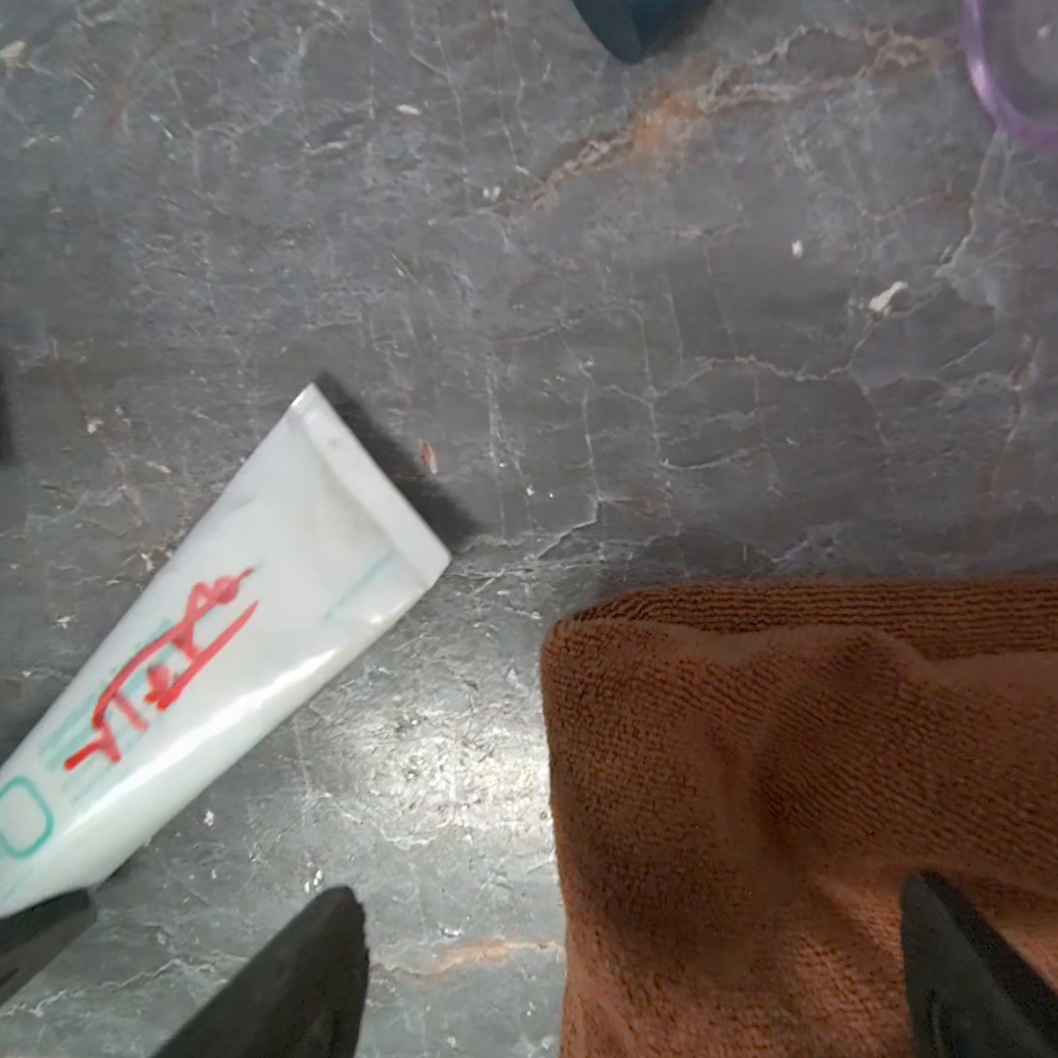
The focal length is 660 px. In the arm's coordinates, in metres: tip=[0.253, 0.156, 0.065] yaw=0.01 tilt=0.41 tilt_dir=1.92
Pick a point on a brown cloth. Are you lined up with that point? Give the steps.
Brown cloth: pixel (1024, 733)
Where the gripper would land: (644, 891)
Offset right in the picture ≈ 0.060 m
Offset up in the picture ≈ 0.026 m
Picture right, in the arm's axes = (cos(yaw), sin(yaw)) = (cos(0.01), sin(0.01)) = (1.000, 0.010)
Picture up, in the arm's axes = (-sin(yaw), cos(yaw)) = (-0.010, 1.000)
Move = offset right × picture right + offset up × picture up = 0.060 × (1.000, 0.010) + 0.026 × (-0.010, 1.000) = (0.060, 0.027) m
Target = tip + move = (0.253, 0.156) + (0.060, 0.027) = (0.313, 0.183) m
Distance to move = √(0.060² + 0.027²) = 0.066 m
Lined up (within 0.02 m)? 0.066 ≥ 0.02, so no
